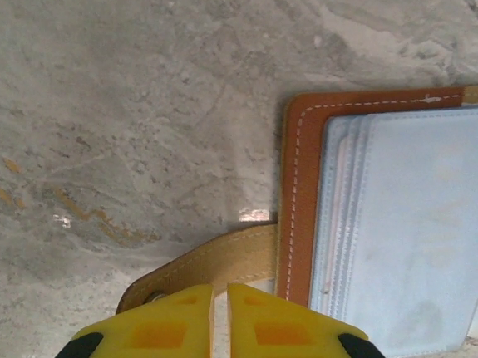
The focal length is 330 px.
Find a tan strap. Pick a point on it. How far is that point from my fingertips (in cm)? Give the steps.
Where the fingertips would meet: at (220, 301), depth ≈ 9.3 cm
Tan strap: at (239, 257), depth ≈ 10.7 cm
Ahead = object depth - fingertip depth = 10.7 - 9.3 = 1.4 cm
Right of the fingertips ≈ 0.6 cm
Down from the fingertips ≈ -0.9 cm
Total distance = √(ahead² + right² + down²) = √(1.4² + 0.6² + (-0.9)²) = 1.8 cm
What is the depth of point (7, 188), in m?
0.087
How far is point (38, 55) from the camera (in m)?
0.078
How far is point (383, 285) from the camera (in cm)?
11.3
